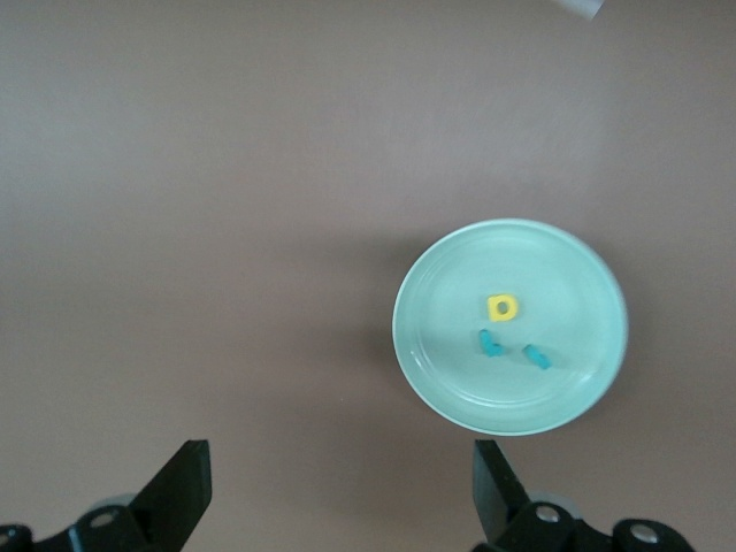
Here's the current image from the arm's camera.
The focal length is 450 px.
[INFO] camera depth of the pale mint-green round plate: 39.4 cm
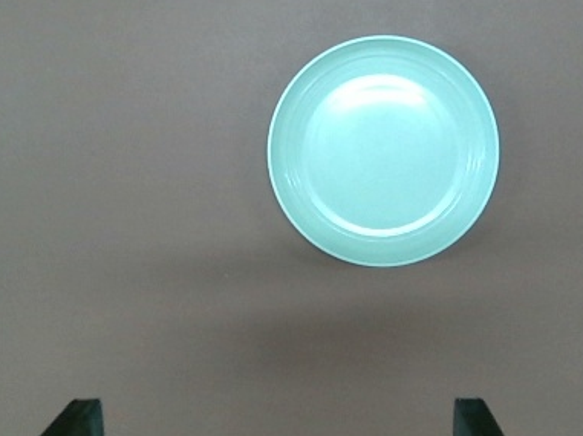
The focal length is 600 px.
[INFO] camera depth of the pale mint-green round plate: 52.5 cm
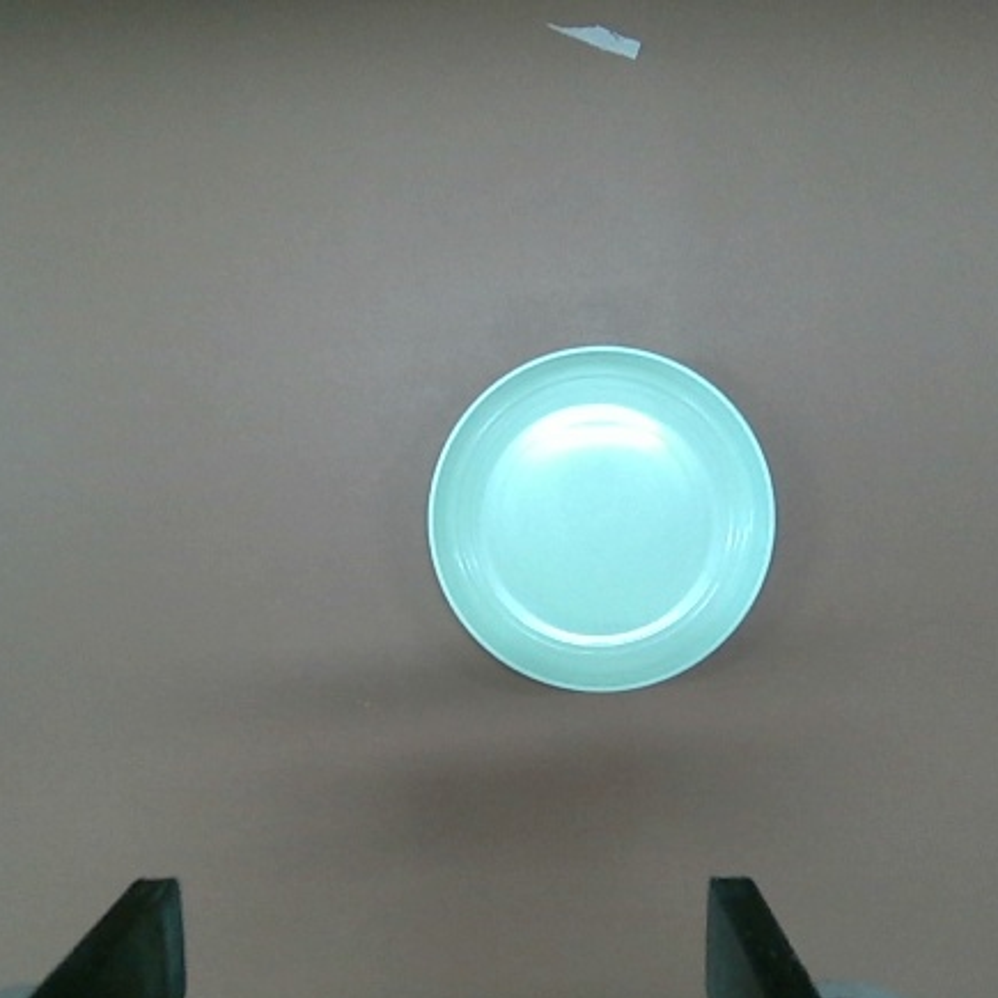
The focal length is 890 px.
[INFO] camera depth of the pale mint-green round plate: 52.6 cm
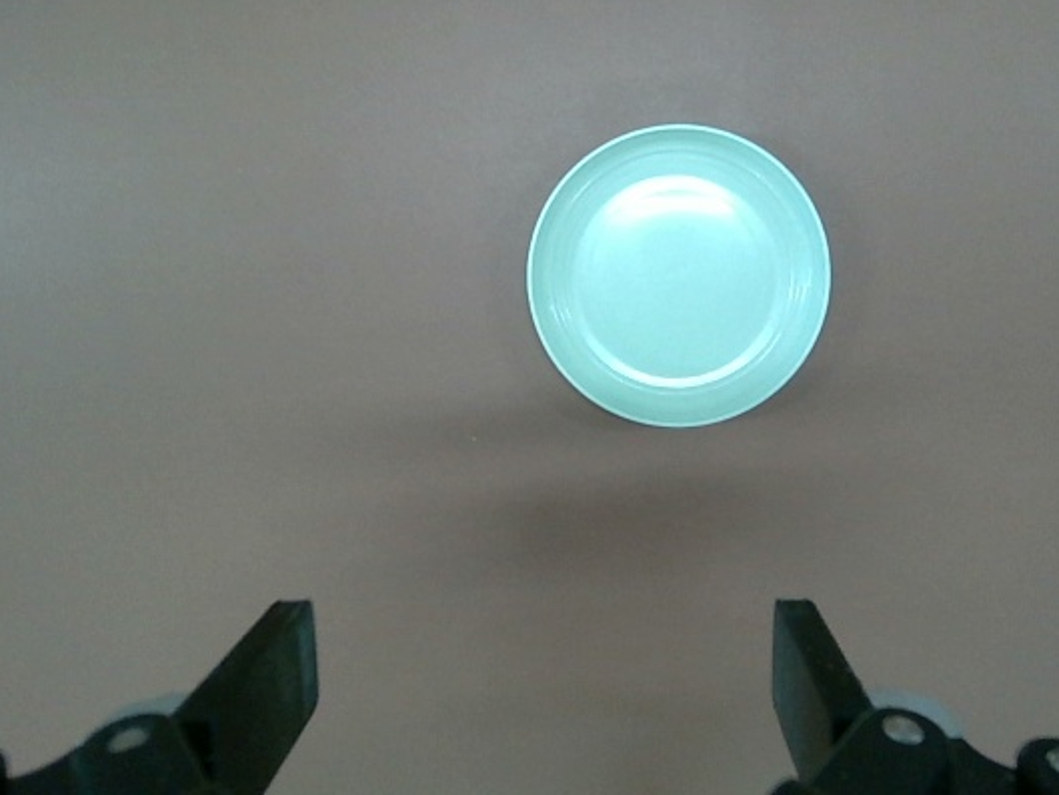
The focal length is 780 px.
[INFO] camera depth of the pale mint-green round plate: 52.5 cm
